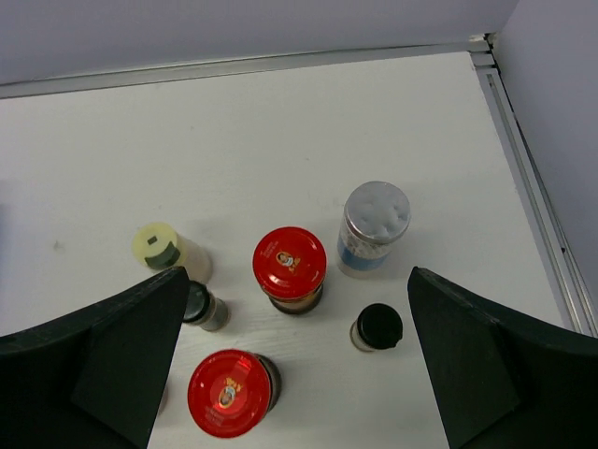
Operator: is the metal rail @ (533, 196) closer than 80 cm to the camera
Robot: Yep
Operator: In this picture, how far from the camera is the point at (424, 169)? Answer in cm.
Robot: 50.1 cm
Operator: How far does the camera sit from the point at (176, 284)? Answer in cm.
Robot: 13.6 cm
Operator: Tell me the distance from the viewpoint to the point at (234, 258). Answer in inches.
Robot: 18.3 in
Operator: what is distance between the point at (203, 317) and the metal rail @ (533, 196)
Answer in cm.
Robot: 46.1 cm
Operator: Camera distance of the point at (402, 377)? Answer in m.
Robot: 0.408 m
